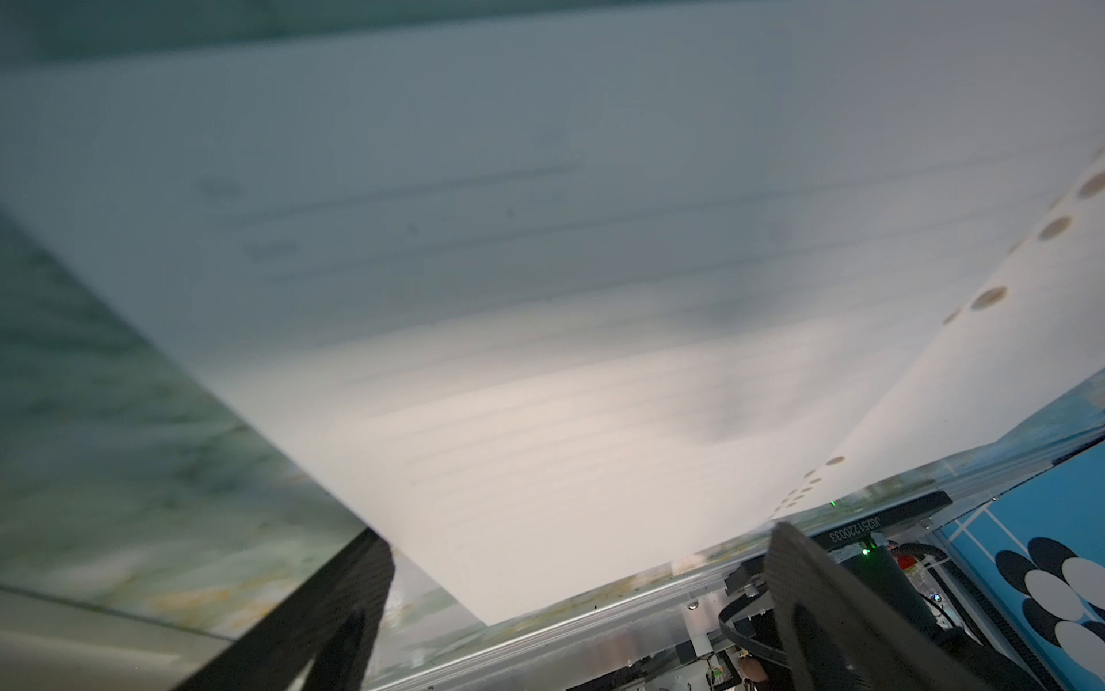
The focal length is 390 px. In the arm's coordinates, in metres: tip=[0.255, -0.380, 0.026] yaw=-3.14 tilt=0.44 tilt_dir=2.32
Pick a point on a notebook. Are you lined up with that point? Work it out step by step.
Notebook: pixel (538, 300)
Spot straight below the gripper: (557, 501)
Error right in the picture ≈ -0.001 m
Error up in the picture ≈ 0.065 m
Picture right, in the arm's axes = (cos(yaw), sin(yaw)) = (cos(-3.14), sin(-3.14)) = (-1.000, -0.002)
Picture up, in the arm's axes = (-sin(yaw), cos(yaw)) = (0.002, -1.000)
Move = error right × picture right + error up × picture up = -0.001 × (-1.000, -0.002) + 0.065 × (0.002, -1.000) = (0.001, -0.065) m
Goal = tip + move = (0.255, -0.380) + (0.001, -0.065) = (0.256, -0.445) m
Distance to move = √(0.001² + (-0.065)²) = 0.065 m
Lined up (within 0.02 m)? 0.065 ≥ 0.02, so no
